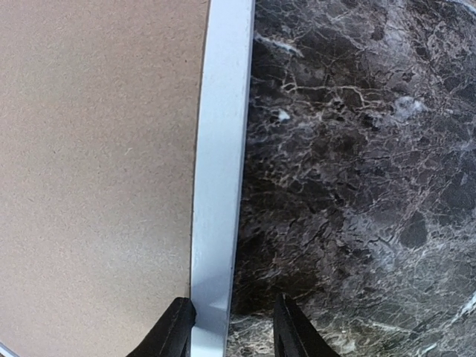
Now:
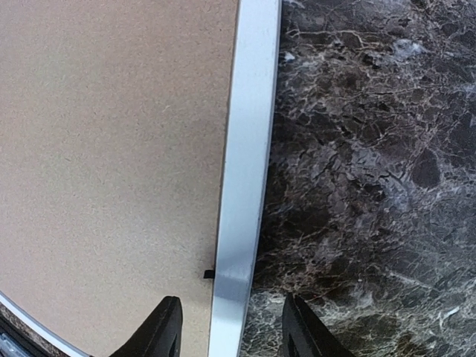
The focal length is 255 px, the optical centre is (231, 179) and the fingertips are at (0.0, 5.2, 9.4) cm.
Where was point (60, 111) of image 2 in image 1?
[19, 147]
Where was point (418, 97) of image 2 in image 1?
[414, 160]
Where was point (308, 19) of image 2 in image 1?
[307, 71]
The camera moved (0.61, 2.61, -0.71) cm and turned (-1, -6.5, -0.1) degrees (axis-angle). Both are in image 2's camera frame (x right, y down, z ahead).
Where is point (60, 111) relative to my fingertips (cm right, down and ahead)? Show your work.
In image 1: (19, 147)
Lens distortion: too large to triangulate
Estimated depth ≈ 12.7 cm
Right of the camera ≈ -10.4 cm
Down from the camera ≈ -4.1 cm
From the fingertips = (right, down, depth) - fingertips = (-10.4, -4.1, 12.7) - (0.0, 5.2, 9.4) = (-10.4, -9.3, 3.3) cm
Would the fingertips close on that exact spot? no
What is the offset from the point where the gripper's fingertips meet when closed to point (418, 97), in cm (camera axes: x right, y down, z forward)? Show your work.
In image 1: (414, 160)
Lens distortion: too large to triangulate
Estimated depth ≈ 8.7 cm
Right of the camera ≈ 8.1 cm
Down from the camera ≈ -3.5 cm
From the fingertips = (right, down, depth) - fingertips = (8.1, -3.5, 8.7) - (0.0, 5.2, 9.4) = (8.1, -8.7, -0.7) cm
Would the fingertips close on that exact spot? no
